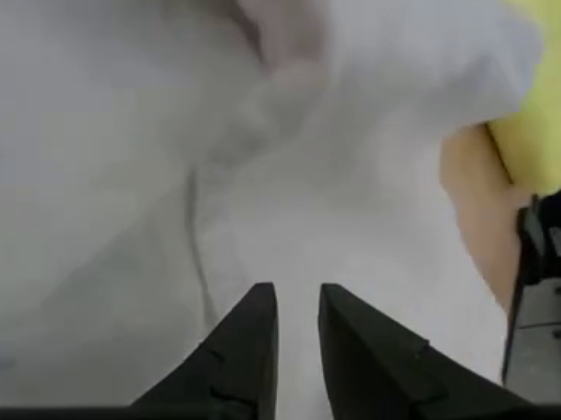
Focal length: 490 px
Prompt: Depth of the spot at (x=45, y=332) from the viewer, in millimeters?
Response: 96

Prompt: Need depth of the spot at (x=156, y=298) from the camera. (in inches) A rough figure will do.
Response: 5

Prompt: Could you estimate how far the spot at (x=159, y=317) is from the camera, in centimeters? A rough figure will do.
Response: 12

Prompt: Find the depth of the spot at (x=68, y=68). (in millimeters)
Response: 109

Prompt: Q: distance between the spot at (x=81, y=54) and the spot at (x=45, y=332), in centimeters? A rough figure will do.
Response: 6

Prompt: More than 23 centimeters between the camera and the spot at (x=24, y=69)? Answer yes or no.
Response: No.

